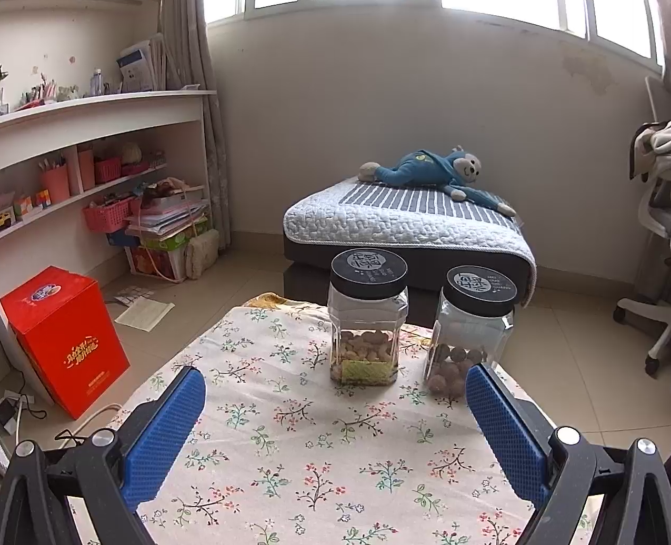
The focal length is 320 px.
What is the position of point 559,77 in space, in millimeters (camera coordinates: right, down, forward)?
(820, -724, 814)

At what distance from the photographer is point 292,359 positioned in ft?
1.52

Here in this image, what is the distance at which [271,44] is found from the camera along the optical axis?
1.04 metres

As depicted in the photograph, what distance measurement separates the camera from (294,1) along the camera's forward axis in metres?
0.94

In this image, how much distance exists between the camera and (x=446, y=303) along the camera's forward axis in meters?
0.36

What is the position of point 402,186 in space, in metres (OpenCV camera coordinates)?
(0.195, -0.250, 0.907)

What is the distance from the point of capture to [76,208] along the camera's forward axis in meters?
0.97

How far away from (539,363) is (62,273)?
1.40 metres

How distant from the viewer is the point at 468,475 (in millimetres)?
287

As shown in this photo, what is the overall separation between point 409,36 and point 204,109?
0.84 metres

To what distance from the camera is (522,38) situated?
795mm

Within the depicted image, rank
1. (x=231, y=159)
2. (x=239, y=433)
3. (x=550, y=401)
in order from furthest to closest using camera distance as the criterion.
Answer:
(x=231, y=159) > (x=550, y=401) > (x=239, y=433)

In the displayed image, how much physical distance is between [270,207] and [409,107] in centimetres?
70.5

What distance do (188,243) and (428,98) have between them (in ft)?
3.46

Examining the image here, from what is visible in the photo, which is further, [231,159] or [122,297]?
[231,159]

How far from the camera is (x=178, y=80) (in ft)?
3.42

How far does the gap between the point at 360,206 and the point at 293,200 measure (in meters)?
0.66

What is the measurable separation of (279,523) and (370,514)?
9.1cm

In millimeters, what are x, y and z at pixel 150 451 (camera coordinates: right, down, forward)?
(-46, 44, 63)

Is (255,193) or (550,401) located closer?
(550,401)

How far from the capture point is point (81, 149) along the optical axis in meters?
0.85

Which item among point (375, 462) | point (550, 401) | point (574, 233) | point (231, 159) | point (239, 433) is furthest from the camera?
point (231, 159)

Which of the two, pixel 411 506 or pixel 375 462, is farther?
pixel 375 462
